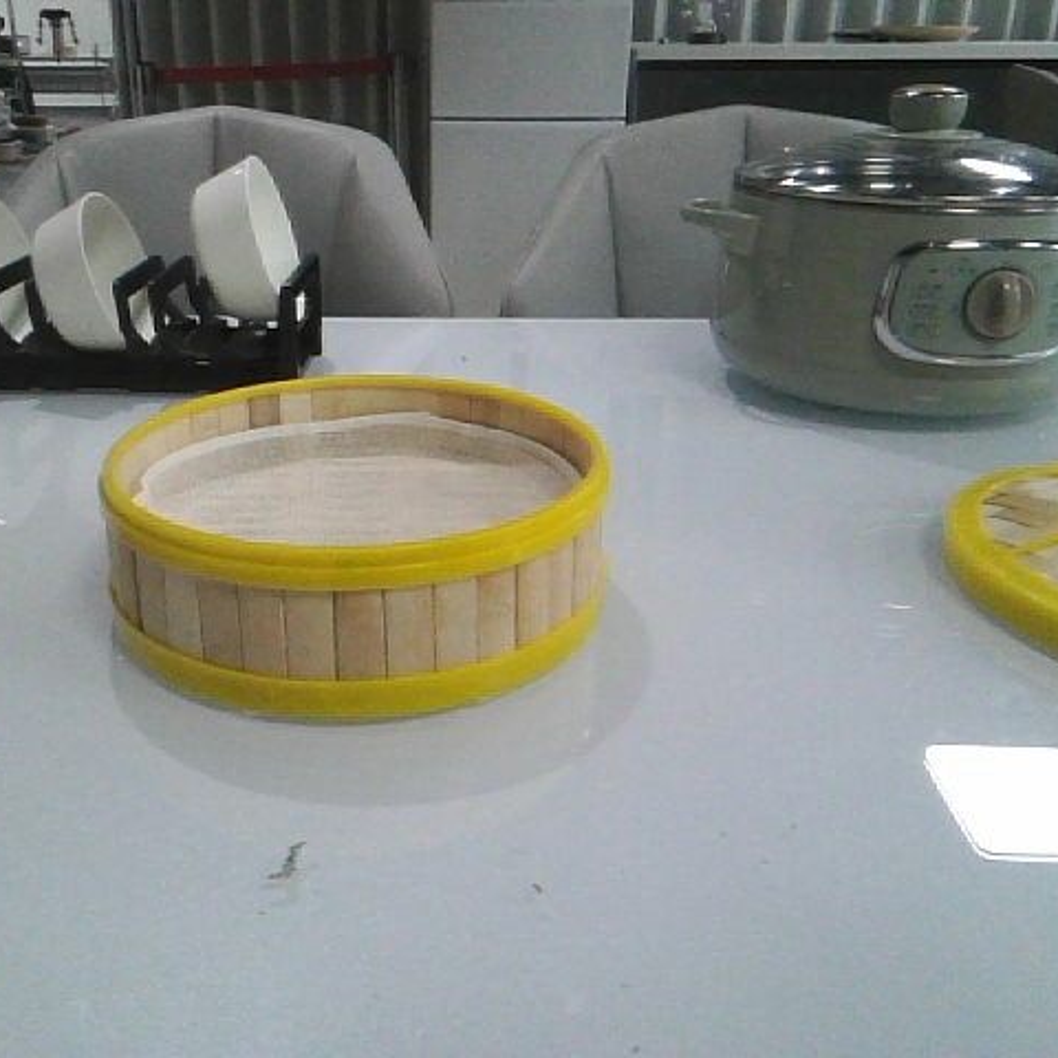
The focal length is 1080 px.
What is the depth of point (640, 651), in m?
0.452
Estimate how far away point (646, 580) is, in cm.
50.8
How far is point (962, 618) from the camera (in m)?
0.472
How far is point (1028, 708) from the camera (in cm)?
41.3
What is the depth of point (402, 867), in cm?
33.8
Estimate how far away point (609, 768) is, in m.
0.382
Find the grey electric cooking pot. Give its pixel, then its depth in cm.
(924, 265), 62.9 cm
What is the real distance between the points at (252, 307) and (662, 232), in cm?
50.9
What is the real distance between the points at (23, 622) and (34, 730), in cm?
8.8
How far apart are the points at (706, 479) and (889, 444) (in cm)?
13.9
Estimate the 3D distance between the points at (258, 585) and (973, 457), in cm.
48.2
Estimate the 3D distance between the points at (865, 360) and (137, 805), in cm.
50.9
